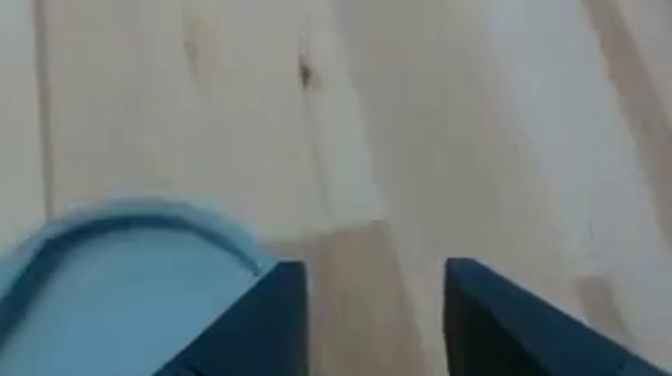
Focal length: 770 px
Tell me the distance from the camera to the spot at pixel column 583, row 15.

The picture puts the spot at pixel column 583, row 15 at a depth of 0.238 m.

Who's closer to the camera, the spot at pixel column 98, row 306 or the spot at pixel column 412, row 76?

Checking the spot at pixel column 98, row 306 against the spot at pixel column 412, row 76, the one with less depth is the spot at pixel column 98, row 306.

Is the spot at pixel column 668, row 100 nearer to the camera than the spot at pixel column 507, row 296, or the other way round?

Checking the spot at pixel column 507, row 296 against the spot at pixel column 668, row 100, the one with less depth is the spot at pixel column 507, row 296.

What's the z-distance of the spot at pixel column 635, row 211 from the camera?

In this image, the depth of the spot at pixel column 635, row 211 is roughly 0.212 m.

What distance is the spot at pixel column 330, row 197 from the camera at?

The depth of the spot at pixel column 330, row 197 is 0.210 m.

